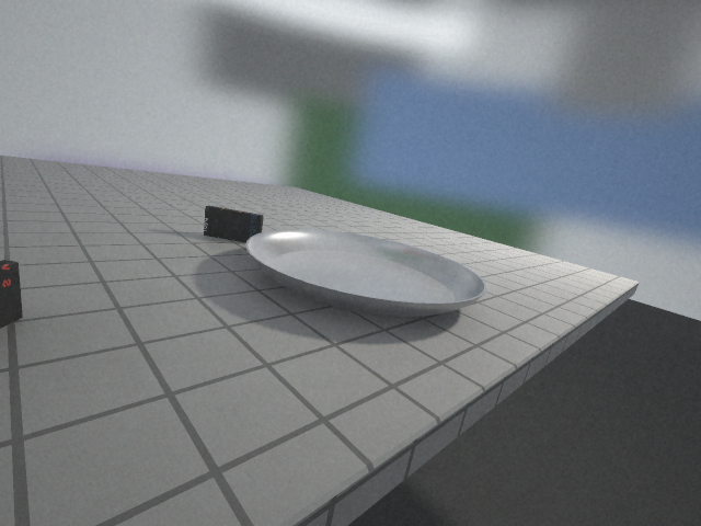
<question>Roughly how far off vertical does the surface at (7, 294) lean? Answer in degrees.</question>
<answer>0</answer>
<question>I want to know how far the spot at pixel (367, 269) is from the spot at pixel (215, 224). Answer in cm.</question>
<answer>22</answer>
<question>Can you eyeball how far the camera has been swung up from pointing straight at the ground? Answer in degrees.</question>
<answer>75</answer>
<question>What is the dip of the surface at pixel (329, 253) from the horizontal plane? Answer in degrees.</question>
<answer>2</answer>
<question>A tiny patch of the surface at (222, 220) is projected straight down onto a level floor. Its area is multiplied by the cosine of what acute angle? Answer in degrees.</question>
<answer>90</answer>
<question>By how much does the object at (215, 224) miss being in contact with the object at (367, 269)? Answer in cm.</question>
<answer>3</answer>
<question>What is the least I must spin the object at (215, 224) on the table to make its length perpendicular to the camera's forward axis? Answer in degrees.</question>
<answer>2</answer>
